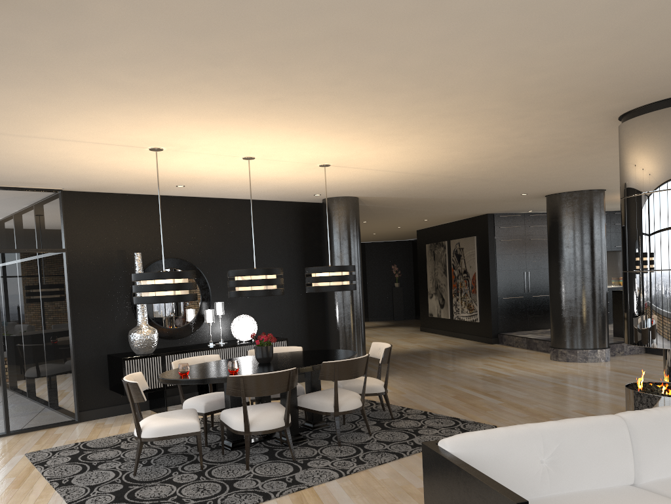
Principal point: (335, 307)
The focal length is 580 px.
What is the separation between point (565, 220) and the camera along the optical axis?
928 centimetres

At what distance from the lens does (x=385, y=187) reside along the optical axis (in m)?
7.78

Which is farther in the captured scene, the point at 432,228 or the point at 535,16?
the point at 432,228

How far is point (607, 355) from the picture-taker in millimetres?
9260

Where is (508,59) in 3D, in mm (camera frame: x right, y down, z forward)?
(978, -1404, 3277)

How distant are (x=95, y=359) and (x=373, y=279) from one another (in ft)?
45.2

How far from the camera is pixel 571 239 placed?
9.24m

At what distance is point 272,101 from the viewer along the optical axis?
3822mm

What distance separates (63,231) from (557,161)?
18.7 feet

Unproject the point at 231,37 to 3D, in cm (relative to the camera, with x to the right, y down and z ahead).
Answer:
(-50, -130, 280)

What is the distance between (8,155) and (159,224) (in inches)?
102

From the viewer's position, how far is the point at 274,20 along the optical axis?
2.64 metres

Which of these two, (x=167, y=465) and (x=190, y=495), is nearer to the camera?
(x=190, y=495)

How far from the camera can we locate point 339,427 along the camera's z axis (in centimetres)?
531

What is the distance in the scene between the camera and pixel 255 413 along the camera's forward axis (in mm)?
4966

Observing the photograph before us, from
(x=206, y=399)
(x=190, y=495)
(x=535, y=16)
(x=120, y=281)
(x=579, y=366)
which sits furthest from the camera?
(x=579, y=366)

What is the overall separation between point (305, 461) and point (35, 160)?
11.7 feet

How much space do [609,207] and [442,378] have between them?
6344 mm

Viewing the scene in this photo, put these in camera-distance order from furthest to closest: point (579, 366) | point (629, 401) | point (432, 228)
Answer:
point (432, 228) > point (579, 366) > point (629, 401)

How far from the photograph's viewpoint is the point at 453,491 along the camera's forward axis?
2.47 m

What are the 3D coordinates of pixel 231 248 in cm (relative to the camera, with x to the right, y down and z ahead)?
(-145, -82, 807)

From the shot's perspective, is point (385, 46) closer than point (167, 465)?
Yes

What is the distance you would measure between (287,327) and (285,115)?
4799mm
